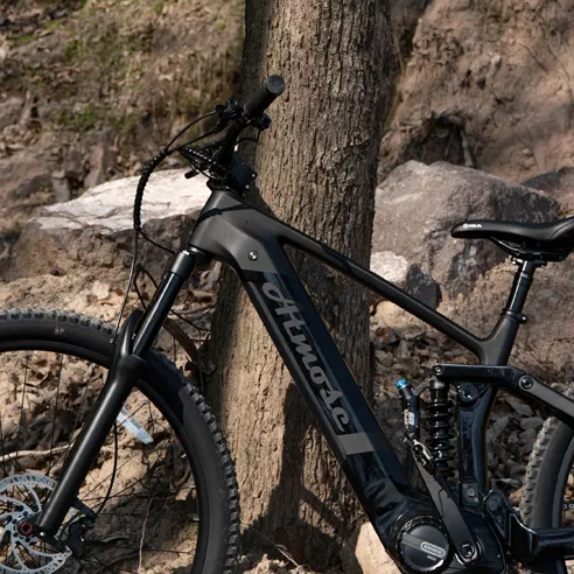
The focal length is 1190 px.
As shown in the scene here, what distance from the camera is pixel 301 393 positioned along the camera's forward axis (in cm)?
327

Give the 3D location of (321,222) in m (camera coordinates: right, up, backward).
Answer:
(0.10, 0.19, -3.52)

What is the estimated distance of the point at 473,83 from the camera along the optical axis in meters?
6.95

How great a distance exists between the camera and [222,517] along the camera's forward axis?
3169 mm

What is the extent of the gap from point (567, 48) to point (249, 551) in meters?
4.27

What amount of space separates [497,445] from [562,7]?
12.1ft

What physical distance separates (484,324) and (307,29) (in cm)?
190

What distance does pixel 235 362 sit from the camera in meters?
3.63

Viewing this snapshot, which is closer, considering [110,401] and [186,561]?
[110,401]

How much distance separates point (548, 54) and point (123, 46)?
105 inches

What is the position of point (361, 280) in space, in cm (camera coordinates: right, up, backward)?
(20, 2, -314)

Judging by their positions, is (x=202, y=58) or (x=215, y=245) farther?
(x=202, y=58)

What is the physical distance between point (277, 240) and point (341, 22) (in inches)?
28.2

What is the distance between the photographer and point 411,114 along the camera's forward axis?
6933 mm

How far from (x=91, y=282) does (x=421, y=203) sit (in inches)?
57.6

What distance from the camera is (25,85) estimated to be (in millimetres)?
7580

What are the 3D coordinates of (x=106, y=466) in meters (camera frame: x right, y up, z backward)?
(-0.58, -0.58, -3.90)

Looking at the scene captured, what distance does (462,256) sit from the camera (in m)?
5.09

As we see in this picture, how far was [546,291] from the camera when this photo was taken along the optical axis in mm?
4892

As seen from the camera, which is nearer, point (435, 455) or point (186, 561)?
point (435, 455)

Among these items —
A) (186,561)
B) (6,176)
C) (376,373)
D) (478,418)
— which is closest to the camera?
(478,418)

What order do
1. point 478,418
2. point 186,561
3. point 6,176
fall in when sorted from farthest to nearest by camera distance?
1. point 6,176
2. point 186,561
3. point 478,418

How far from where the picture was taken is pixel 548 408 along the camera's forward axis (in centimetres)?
307
